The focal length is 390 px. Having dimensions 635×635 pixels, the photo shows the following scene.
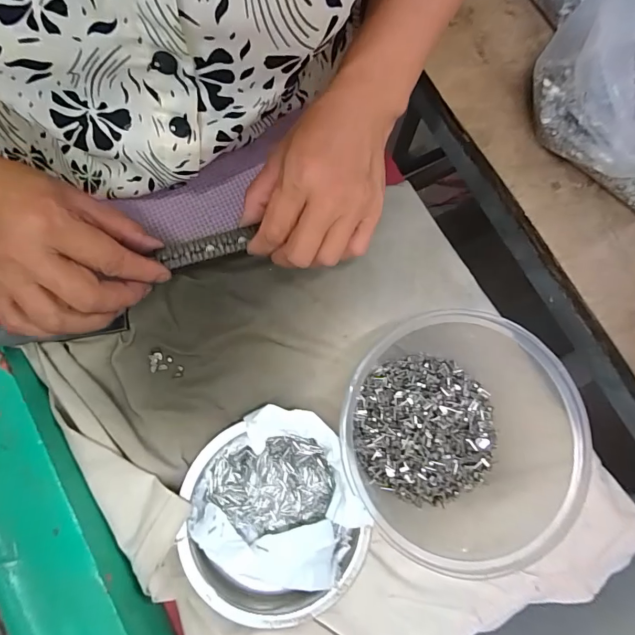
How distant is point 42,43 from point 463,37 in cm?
31.0

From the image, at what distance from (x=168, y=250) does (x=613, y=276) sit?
1.080ft

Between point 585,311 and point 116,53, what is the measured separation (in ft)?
1.130

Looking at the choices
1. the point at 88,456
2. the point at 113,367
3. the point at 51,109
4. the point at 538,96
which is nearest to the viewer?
the point at 51,109

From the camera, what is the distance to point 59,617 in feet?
0.665

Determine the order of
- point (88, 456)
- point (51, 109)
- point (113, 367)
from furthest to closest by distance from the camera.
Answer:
1. point (113, 367)
2. point (88, 456)
3. point (51, 109)

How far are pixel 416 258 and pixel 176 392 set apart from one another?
21.5 centimetres

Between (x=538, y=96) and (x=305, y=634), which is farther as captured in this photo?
(x=538, y=96)

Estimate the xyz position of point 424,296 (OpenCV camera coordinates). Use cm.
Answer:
(8.4, -1.6, 31.9)

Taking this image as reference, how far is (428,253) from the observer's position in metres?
0.333

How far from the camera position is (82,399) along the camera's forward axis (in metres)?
0.252

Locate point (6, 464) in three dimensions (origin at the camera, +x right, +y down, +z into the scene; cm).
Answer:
(-17.8, 8.4, 21.5)

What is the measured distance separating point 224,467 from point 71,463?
96mm

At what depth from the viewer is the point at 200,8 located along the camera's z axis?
0.170 m

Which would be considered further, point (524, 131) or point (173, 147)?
point (524, 131)

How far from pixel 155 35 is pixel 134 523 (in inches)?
10.55

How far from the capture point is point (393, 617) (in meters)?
0.274

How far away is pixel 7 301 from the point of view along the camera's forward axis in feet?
0.702

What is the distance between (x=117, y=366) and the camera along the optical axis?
0.884ft

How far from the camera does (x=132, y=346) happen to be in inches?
10.82

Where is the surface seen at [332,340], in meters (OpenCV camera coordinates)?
(0.010, 0.018, 0.296)

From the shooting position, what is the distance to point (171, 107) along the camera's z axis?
223 millimetres
